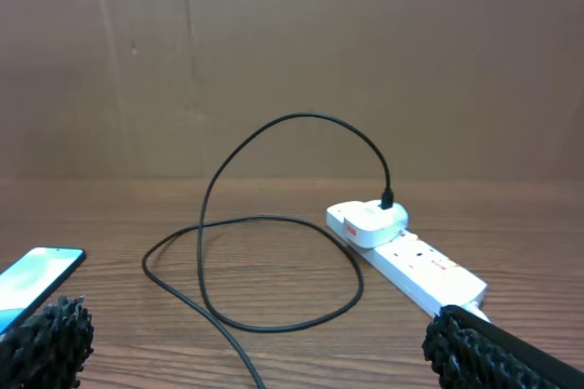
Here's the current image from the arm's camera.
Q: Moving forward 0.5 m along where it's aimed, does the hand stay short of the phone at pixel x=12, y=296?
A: no
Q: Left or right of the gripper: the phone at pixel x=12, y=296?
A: left
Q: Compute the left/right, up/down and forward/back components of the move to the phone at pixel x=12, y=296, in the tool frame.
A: left: 0.267 m, then down: 0.178 m, then forward: 0.211 m
